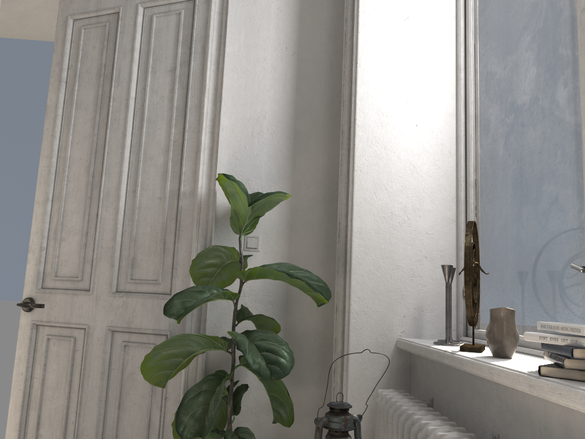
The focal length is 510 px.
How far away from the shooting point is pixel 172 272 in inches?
99.3

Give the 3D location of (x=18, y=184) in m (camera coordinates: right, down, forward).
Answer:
(-21.32, -3.08, 39.44)

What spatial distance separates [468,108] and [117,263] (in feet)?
6.12

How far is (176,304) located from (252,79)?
50.6 inches

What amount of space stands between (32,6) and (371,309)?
2.82 meters

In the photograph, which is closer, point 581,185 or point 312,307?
point 581,185

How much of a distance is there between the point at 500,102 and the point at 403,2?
729mm

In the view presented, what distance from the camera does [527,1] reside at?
5.92 feet

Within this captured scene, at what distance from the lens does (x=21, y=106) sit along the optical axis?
38.1 m

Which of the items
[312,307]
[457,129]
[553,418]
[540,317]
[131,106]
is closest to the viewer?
[553,418]

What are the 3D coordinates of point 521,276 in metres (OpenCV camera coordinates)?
(0.79, 0.18, 1.73)

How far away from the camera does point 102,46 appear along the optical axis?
9.52 feet

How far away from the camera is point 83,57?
294 cm

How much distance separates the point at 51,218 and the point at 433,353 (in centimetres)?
219

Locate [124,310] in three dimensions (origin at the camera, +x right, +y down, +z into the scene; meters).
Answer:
(-0.85, 0.43, 2.55)

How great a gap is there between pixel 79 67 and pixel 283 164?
138cm

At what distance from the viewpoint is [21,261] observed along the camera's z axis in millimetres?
39941

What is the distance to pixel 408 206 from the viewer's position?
220 cm

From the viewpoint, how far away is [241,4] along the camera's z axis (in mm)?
2677

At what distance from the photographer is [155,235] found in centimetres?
259

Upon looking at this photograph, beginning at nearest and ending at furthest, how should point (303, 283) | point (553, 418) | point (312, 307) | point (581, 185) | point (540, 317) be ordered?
point (553, 418)
point (581, 185)
point (540, 317)
point (303, 283)
point (312, 307)

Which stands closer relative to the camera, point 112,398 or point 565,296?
point 565,296

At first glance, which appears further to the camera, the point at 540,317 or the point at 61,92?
the point at 61,92
